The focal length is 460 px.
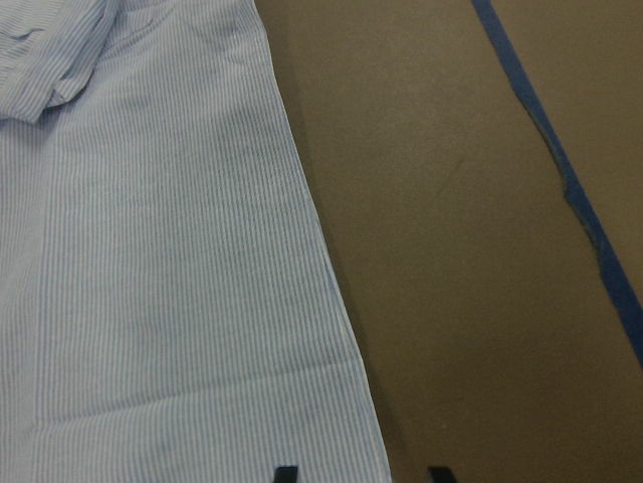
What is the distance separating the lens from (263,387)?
21.2cm

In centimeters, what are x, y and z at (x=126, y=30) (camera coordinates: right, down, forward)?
(-13.8, -14.7, 32.5)

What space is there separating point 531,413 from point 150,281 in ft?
0.628

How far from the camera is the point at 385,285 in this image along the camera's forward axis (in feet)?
0.727

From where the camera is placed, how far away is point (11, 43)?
336 mm

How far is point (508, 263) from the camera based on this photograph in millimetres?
214

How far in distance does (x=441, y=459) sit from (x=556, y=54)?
215mm

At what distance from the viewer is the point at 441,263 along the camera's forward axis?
22.0cm

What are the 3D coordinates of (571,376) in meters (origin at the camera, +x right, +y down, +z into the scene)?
(0.102, 0.056, 0.191)

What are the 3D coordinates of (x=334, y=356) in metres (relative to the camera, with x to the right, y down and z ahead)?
(0.005, 0.053, 0.211)

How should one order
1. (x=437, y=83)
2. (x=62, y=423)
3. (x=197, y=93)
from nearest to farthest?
(x=62, y=423)
(x=437, y=83)
(x=197, y=93)

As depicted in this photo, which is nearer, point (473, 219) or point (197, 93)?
point (473, 219)

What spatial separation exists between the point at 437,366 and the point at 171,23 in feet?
0.915

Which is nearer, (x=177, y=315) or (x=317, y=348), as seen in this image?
(x=317, y=348)

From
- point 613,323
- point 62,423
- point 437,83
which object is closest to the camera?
point 613,323

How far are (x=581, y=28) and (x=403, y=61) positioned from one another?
0.321ft

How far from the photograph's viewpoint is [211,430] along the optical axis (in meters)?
0.209

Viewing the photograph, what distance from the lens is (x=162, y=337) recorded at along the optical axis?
232mm

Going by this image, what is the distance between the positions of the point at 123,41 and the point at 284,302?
0.752 ft

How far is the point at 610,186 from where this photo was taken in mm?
218

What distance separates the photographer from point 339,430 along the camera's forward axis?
0.653ft

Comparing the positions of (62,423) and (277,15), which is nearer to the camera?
(62,423)

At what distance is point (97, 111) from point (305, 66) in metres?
0.136
